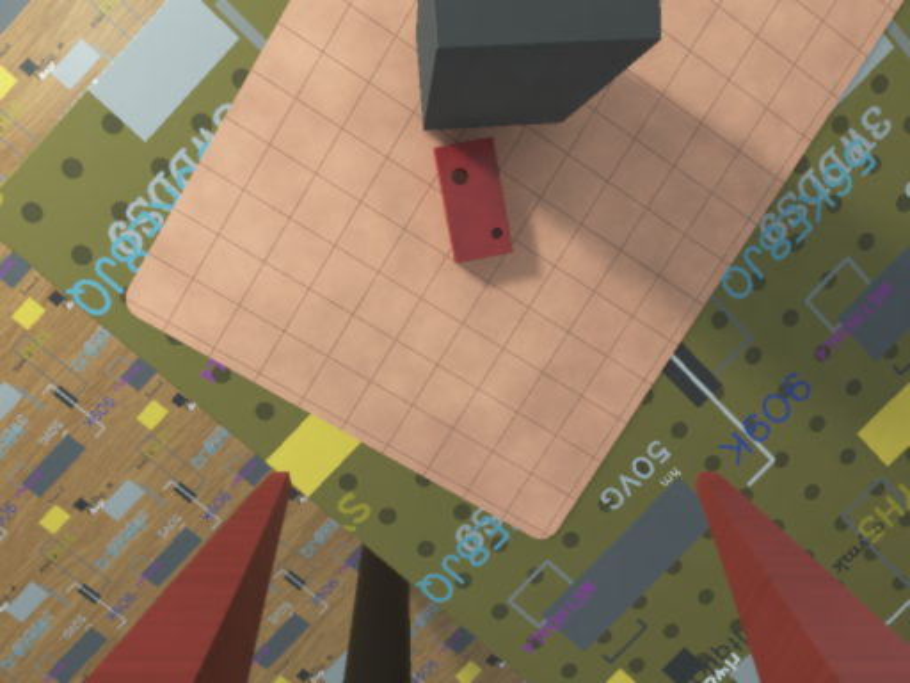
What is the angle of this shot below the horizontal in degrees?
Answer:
80
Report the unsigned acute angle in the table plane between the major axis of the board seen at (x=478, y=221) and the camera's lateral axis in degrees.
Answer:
79
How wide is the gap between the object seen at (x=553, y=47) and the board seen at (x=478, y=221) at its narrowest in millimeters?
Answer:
10
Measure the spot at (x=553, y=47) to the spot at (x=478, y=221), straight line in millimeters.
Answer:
179
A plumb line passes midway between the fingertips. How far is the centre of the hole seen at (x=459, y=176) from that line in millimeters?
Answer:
120
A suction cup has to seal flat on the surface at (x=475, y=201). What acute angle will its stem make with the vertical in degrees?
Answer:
0
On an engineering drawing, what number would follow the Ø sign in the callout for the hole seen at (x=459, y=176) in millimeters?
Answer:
13
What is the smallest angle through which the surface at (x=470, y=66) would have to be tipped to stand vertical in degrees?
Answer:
0
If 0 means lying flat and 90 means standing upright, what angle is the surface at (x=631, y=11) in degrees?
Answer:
0
